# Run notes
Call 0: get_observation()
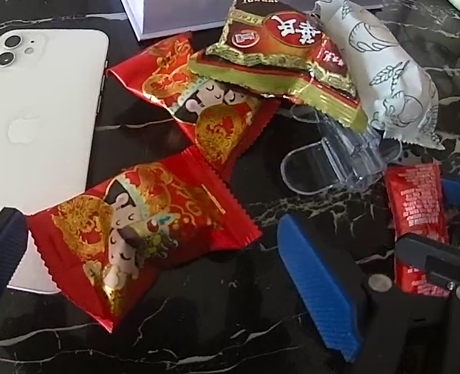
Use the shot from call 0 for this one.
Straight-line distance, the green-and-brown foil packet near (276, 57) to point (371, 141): 6.4 cm.
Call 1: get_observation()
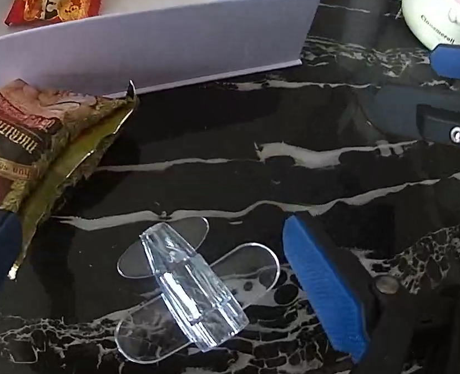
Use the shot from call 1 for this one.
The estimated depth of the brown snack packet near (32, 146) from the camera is 11.6 cm.
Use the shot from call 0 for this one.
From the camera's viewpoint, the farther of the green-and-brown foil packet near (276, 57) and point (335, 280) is the green-and-brown foil packet near (276, 57).
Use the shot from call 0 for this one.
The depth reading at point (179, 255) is 12.8 cm.
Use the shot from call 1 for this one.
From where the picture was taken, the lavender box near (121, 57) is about 15.9 cm away.
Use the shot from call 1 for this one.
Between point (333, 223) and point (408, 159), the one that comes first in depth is point (333, 223).
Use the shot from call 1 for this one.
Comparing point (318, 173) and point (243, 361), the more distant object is point (318, 173).
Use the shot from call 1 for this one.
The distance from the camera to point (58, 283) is 13.6 cm.
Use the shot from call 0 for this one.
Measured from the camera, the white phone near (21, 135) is 13.4 cm away.
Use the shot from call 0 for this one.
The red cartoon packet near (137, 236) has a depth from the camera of 11.4 cm.
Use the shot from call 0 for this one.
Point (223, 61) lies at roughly 13.4 cm from the camera.
